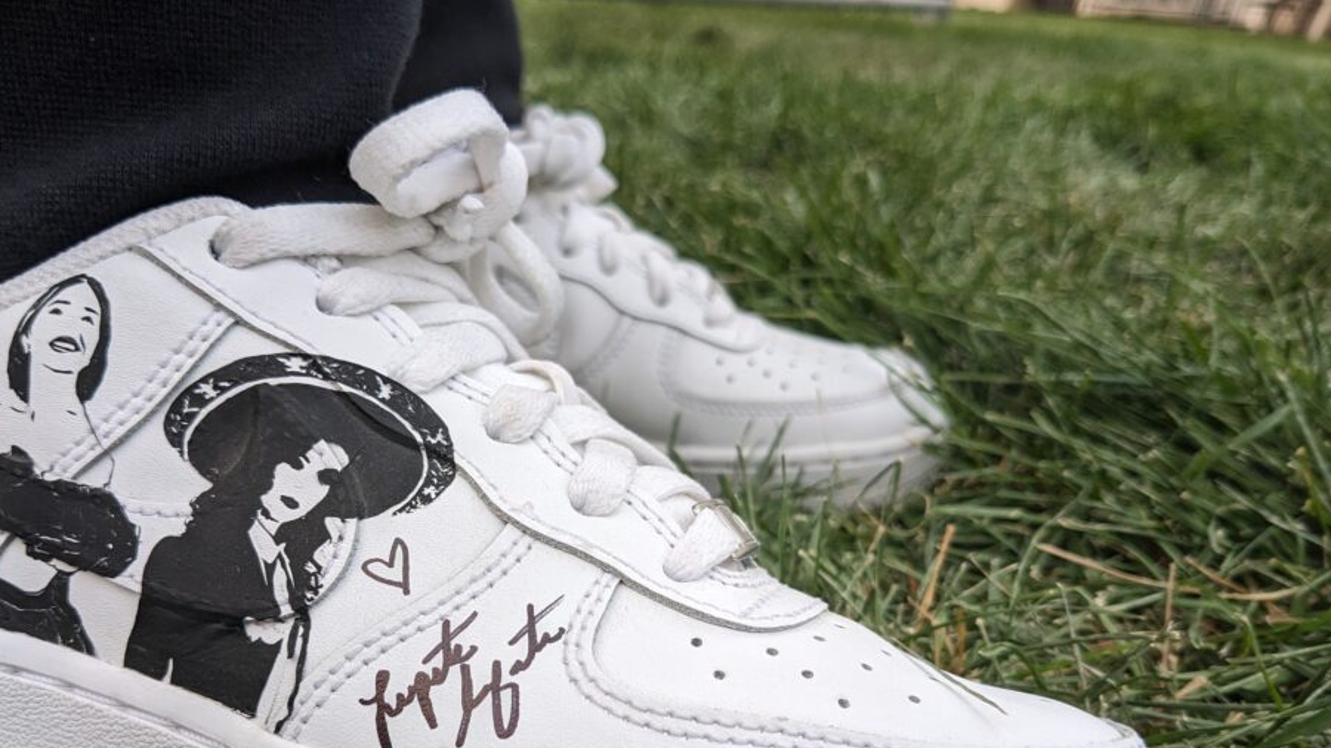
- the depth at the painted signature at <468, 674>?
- Estimated at 34.1 cm.
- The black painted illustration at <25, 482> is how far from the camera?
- The camera is 35.9 cm from the black painted illustration at <25, 482>.
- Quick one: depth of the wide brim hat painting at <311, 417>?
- Estimated at 35.1 cm.
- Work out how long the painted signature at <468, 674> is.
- It's about 3.9 cm long.
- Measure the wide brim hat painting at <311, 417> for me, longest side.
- It comes to about 5.4 cm.
